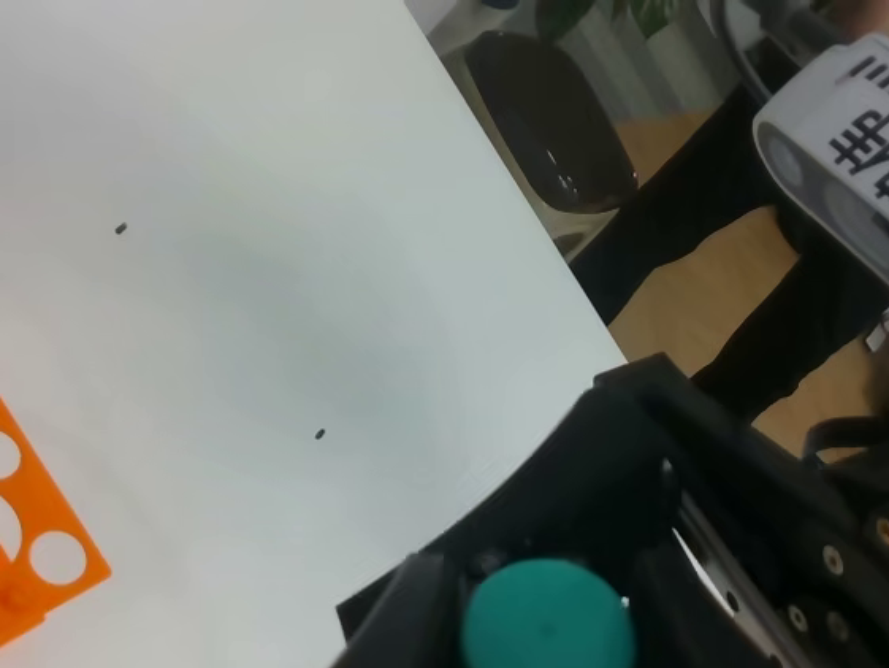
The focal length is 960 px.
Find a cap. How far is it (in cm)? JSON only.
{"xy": [549, 651], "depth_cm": 10.2}
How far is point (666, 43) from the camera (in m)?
2.949
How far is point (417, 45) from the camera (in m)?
0.589
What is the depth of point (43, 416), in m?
0.343
